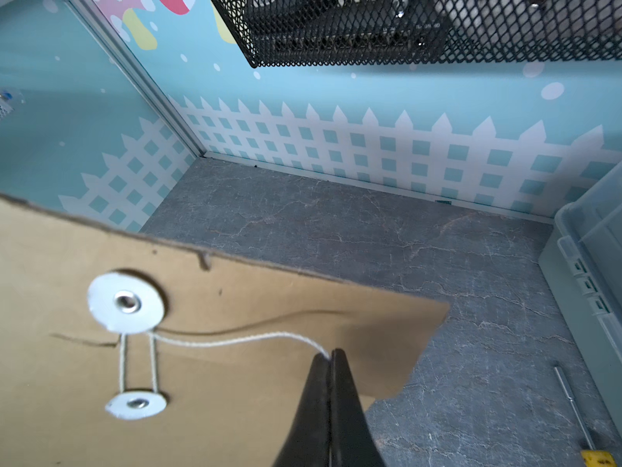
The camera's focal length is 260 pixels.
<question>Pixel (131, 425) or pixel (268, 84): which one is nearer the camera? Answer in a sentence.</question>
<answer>Pixel (131, 425) is nearer the lens.</answer>
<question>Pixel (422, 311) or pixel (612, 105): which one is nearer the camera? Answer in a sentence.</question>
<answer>Pixel (422, 311) is nearer the lens.</answer>
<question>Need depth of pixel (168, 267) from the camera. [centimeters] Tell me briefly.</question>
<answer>9.0 centimetres, roughly.</answer>
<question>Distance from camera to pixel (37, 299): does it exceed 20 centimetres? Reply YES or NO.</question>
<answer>NO.</answer>
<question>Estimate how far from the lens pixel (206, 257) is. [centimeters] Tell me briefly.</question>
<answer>8.8 centimetres or so.</answer>
